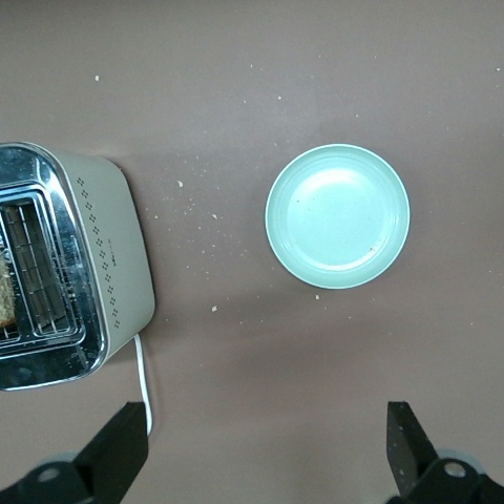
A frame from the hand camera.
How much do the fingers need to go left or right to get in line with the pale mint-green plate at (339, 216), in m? right 0.074 metres
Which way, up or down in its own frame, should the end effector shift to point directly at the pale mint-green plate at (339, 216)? up
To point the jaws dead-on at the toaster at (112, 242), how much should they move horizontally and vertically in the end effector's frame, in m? left 0.199 metres / up 0.052 metres
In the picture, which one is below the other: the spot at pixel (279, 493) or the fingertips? the spot at pixel (279, 493)
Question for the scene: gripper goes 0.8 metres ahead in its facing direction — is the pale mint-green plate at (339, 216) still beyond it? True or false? false
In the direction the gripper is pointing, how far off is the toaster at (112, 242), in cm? 30.7 centimetres
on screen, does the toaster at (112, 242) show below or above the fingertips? above
